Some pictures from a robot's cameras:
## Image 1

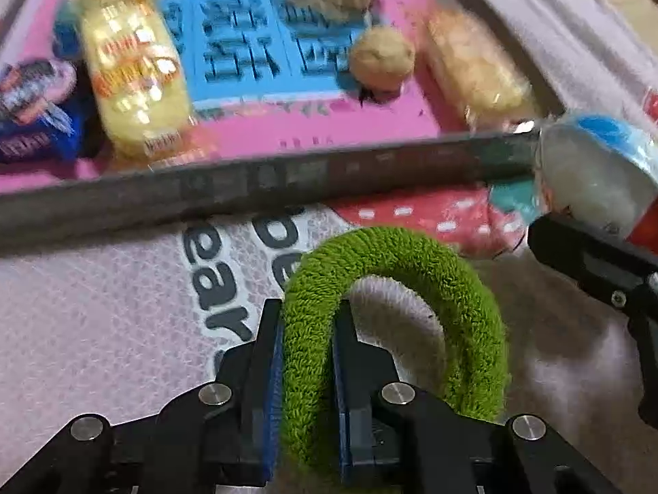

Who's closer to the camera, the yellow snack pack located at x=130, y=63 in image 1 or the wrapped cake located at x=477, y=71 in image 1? the yellow snack pack
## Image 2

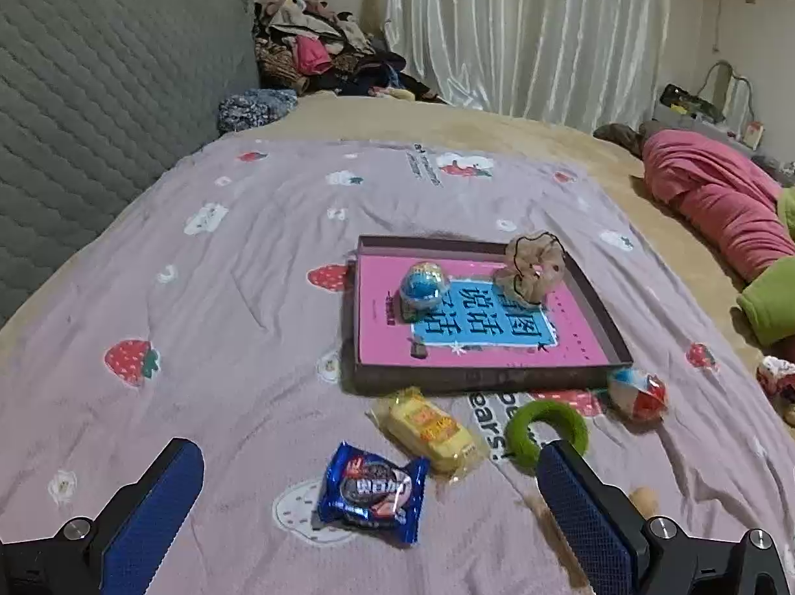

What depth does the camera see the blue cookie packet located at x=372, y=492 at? 26.9 cm
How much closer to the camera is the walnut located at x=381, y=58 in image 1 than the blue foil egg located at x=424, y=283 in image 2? 23.5 cm
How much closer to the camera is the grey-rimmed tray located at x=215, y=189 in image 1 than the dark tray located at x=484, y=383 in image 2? 21.9 cm
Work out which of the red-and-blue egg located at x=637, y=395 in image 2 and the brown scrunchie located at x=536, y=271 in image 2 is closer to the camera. the red-and-blue egg
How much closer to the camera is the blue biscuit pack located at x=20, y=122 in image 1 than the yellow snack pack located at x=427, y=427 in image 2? 16.3 cm
